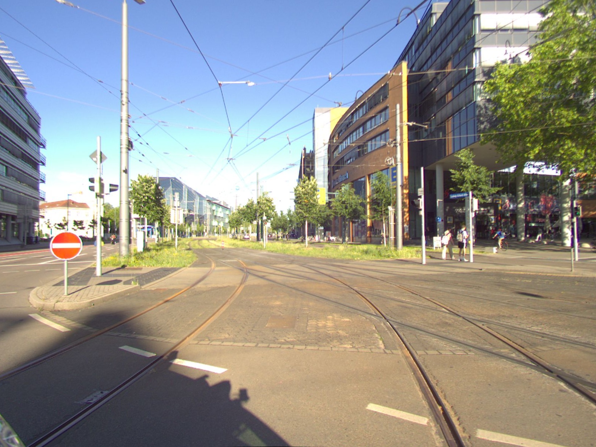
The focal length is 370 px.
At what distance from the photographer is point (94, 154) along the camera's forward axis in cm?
1193

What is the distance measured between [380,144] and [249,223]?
21.8 m

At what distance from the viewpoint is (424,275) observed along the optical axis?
1153 cm

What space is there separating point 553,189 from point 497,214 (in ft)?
61.0

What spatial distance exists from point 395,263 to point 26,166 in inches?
2521

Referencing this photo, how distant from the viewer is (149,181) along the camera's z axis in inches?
1113

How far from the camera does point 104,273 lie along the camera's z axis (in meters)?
12.6

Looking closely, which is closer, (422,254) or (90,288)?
(90,288)

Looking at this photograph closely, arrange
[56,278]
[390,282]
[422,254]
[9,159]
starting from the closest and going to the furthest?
[390,282]
[56,278]
[422,254]
[9,159]

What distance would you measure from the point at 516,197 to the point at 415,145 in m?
13.6

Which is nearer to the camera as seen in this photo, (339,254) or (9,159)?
(339,254)

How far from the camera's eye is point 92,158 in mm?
12015

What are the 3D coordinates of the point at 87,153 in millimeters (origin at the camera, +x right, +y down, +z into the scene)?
(-6973, -2246, 11849)

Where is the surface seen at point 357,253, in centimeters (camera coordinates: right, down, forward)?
(346, 172, 2201)

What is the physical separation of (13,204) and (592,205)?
87339 millimetres

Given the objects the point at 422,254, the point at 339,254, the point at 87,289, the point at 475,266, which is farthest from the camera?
the point at 339,254

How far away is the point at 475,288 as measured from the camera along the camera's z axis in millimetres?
9045

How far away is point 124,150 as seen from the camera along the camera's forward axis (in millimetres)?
19017

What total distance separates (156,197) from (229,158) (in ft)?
35.9

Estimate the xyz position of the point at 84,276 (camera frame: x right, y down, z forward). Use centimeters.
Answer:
(-700, 170, 1176)

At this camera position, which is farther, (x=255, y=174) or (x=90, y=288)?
(x=255, y=174)

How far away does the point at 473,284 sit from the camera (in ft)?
31.6

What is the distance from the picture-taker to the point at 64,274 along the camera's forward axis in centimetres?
1242
